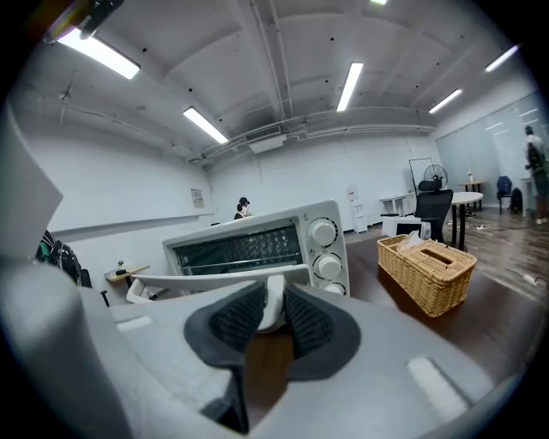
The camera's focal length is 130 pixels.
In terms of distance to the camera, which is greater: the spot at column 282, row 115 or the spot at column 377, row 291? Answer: spot at column 282, row 115
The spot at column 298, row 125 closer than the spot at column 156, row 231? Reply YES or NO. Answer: NO
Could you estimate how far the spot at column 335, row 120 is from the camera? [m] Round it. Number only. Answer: 3.0
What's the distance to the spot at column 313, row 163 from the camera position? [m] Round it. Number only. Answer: 3.5
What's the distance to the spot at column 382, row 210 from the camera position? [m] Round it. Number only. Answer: 3.2
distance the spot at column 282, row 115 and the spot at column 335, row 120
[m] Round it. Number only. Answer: 1.6
